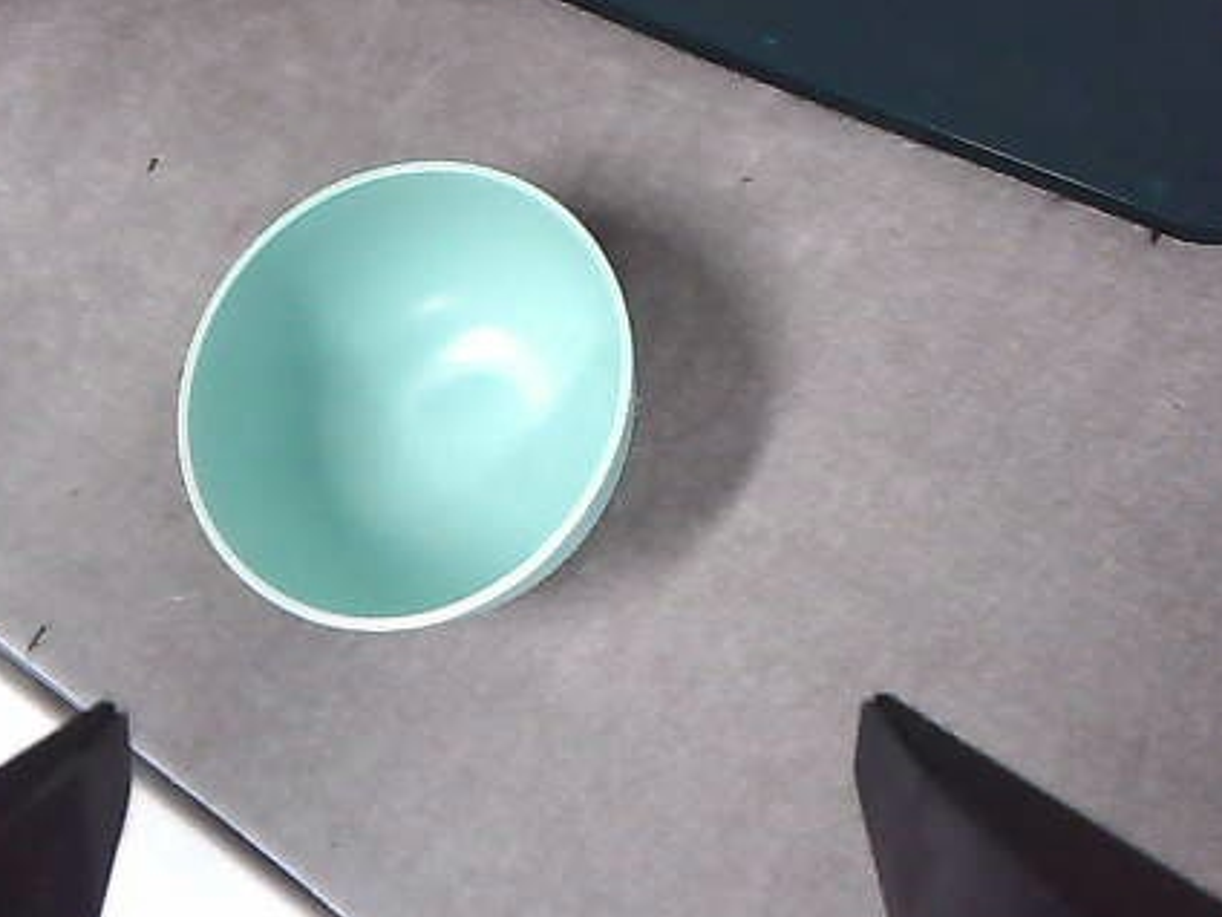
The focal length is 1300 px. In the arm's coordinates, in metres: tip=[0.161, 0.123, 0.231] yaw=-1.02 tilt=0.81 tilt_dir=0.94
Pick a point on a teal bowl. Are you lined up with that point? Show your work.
Teal bowl: pixel (407, 376)
Going straight down, the gripper lands at: (813, 857)
Error right in the image: about -0.103 m
Error up in the image: about 0.131 m
Image right, in the arm's axes = (cos(yaw), sin(yaw)) = (cos(-1.02), sin(-1.02)) = (0.523, -0.852)
Image up, in the arm's axes = (-sin(yaw), cos(yaw)) = (0.852, 0.523)
Move = error right * image right + error up * image up = -0.103 * (0.523, -0.852) + 0.131 * (0.852, 0.523) = (0.058, 0.156) m
Goal = tip + move = (0.161, 0.123) + (0.058, 0.156) = (0.219, 0.279) m
Distance to move = sqrt(0.058^2 + 0.156^2) = 0.166 m
Lined up (within 0.02 m)? 0.166 >= 0.02, so no
